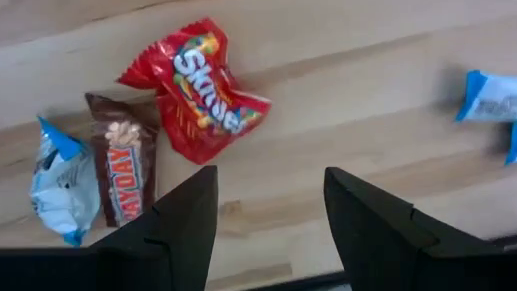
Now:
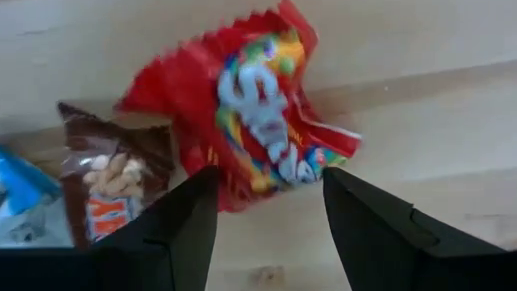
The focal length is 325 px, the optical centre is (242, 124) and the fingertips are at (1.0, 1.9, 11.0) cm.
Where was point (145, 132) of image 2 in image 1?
[140, 107]
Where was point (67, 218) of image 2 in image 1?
[95, 164]
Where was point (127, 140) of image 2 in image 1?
[129, 112]
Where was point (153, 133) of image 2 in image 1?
[145, 107]
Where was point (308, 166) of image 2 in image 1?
[234, 115]
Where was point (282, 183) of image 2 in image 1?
[217, 122]
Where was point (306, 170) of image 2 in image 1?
[232, 117]
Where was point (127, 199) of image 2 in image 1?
[131, 148]
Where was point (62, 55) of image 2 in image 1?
[87, 63]
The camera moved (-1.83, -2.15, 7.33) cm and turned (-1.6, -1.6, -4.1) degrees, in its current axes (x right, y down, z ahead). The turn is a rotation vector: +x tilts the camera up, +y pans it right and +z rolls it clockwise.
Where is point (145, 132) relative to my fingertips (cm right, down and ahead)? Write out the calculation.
Match in image 1: (140, 107)
Lens distortion: small
Corrected for the turn = (140, 107) rotated by (1.6, 1.6, 4.1) degrees = (151, 91)
Shift in y = 91 - 132 = -41 px
Pixels from centre = 91 - 124 = -33 px
Depth = (focal length * move down - pixels from centre * move ahead) / shift = (325 * (-2.15) - (-33) * 7.33) / (-41) = (-698.75 - (-241.89)) / (-41) = -456.86 / (-41) = 11.1 cm
Right of the camera = (x - centre x) * depth / focal length = (145 - 242) * 11.1 / 325 = -3.3 cm
Down from the camera = (y - centre y) * depth / focal length = (132 - 124) * 11.1 / 325 = 0.3 cm
Offset = (right, down, depth) - fingertips = (-3.3, 0.3, 11.1) - (1.0, 1.9, 11.0) = (-4.3, -1.6, 0.1) cm
Between the fingers? maybe
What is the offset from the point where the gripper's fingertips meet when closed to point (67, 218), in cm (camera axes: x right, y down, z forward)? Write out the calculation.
Match in image 1: (95, 164)
Lens distortion: small
Corrected for the turn = (95, 164) rotated by (1.6, 1.6, 4.1) degrees = (104, 144)
Shift in y = 144 - 218 = -74 px
Pixels from centre = 144 - 124 = 20 px
Depth = (focal length * move down - pixels from centre * move ahead) / shift = (325 * (-2.15) - 20 * 7.33) / (-74) = (-698.75 - 146.6) / (-74) = -845.35 / (-74) = 11.4 cm
Right of the camera = (x - centre x) * depth / focal length = (67 - 242) * 11.4 / 325 = -6.1 cm
Down from the camera = (y - centre y) * depth / focal length = (218 - 124) * 11.4 / 325 = 3.3 cm
Offset = (right, down, depth) - fingertips = (-6.1, 3.3, 11.4) - (1.0, 1.9, 11.0) = (-7.1, 1.4, 0.4) cm
Between the fingers? no
